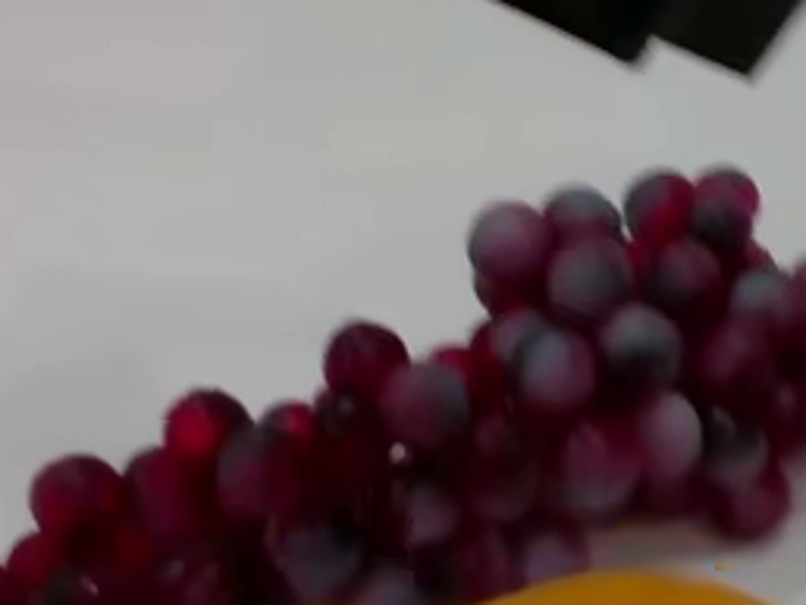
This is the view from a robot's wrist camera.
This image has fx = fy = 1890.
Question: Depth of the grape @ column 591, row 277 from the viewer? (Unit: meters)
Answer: 0.413 meters

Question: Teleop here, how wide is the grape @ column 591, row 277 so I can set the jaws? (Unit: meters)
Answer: 0.020 meters

